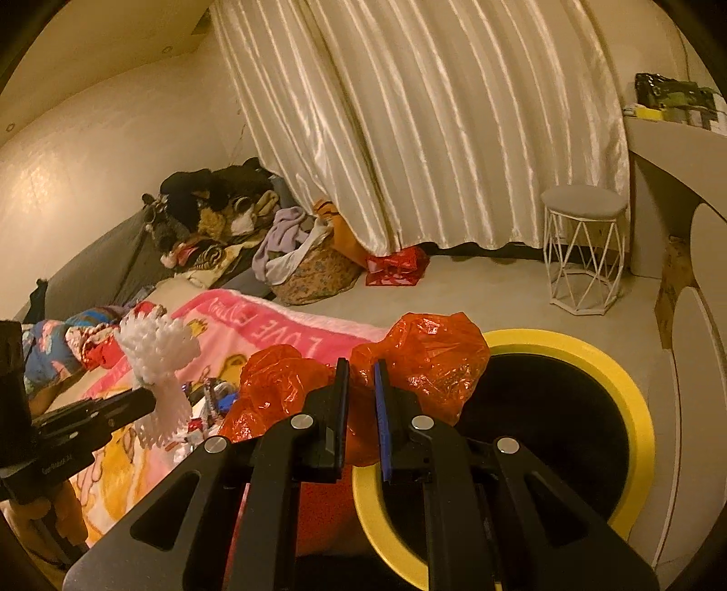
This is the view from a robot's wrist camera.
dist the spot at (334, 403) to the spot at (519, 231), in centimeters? 133.7
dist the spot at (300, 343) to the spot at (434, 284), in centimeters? 108.6
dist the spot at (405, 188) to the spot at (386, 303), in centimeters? 60.9
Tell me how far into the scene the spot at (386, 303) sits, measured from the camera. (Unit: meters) 1.401
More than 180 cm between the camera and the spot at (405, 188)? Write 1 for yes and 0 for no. 0
